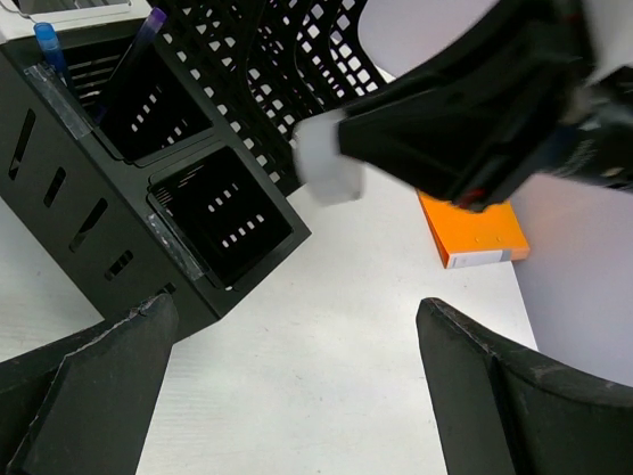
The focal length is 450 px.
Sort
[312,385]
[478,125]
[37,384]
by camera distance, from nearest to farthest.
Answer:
1. [37,384]
2. [478,125]
3. [312,385]

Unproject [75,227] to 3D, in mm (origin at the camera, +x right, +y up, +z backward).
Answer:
(-157, 7, -289)

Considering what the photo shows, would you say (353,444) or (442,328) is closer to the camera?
(442,328)

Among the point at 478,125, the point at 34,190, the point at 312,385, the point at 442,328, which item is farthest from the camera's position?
the point at 312,385

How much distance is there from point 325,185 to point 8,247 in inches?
9.21

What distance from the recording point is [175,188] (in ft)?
1.140

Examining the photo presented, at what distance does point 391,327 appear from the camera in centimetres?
55.3

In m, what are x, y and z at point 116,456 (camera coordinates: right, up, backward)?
(-0.049, -0.053, -0.106)

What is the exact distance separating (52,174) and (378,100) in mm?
199

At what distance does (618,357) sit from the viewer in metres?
0.752

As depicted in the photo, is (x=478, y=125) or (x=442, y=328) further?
(x=478, y=125)

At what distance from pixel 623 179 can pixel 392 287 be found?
0.378 metres

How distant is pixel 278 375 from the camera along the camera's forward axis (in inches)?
16.49

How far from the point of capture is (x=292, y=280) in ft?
1.564

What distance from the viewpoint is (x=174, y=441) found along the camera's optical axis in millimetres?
334

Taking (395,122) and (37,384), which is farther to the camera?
(395,122)

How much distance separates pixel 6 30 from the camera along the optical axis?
0.783 ft

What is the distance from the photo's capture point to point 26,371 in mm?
82

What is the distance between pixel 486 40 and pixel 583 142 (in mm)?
64

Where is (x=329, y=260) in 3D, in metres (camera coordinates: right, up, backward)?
(0.015, -0.027, -0.528)

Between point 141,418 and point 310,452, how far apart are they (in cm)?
32.7

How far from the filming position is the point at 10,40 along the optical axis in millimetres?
238

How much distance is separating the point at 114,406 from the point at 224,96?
0.371 metres
